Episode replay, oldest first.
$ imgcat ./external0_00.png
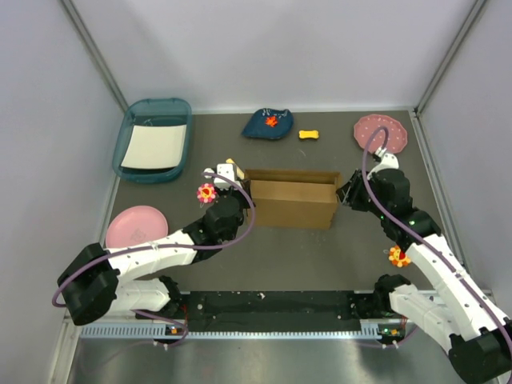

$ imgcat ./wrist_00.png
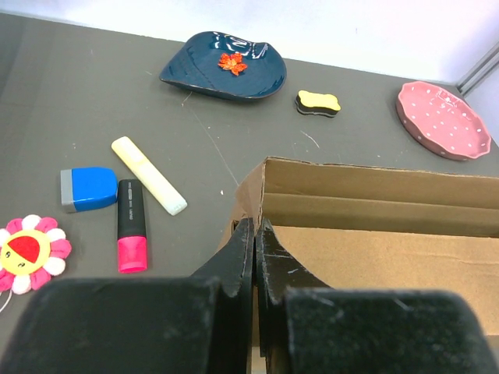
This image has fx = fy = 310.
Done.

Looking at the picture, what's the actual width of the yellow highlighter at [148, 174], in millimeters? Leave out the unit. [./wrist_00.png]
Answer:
23
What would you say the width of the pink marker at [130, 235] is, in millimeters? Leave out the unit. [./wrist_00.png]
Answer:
26
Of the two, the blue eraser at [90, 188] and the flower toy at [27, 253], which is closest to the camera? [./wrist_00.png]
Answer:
flower toy
